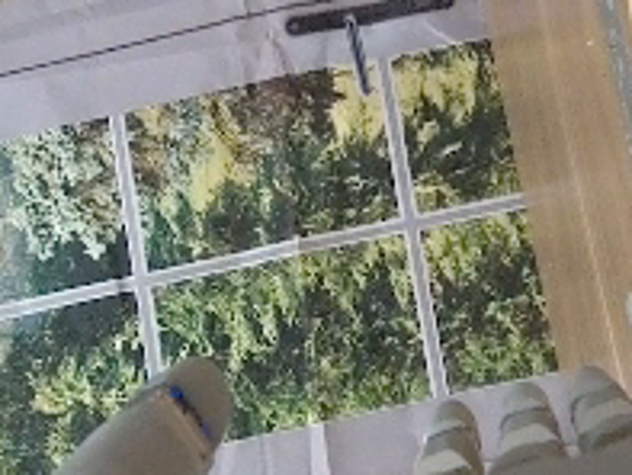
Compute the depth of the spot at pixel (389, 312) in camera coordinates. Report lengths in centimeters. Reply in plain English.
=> Seen from the camera, the spot at pixel (389, 312) lies at a depth of 51.0 centimeters.
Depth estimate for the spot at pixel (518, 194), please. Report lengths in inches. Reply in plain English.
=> The spot at pixel (518, 194) is at a depth of 20.1 inches.
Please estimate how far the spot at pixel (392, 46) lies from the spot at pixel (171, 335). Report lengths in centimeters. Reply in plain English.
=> The Euclidean distance from the spot at pixel (392, 46) to the spot at pixel (171, 335) measures 25.4 centimeters.
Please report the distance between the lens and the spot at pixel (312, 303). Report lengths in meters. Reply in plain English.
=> Seen from the camera, the spot at pixel (312, 303) lies at a depth of 0.517 meters.
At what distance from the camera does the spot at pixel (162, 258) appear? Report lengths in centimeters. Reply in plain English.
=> From the viewpoint of this photo, the spot at pixel (162, 258) is 53.5 centimeters away.
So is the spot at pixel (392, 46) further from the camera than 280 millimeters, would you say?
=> yes
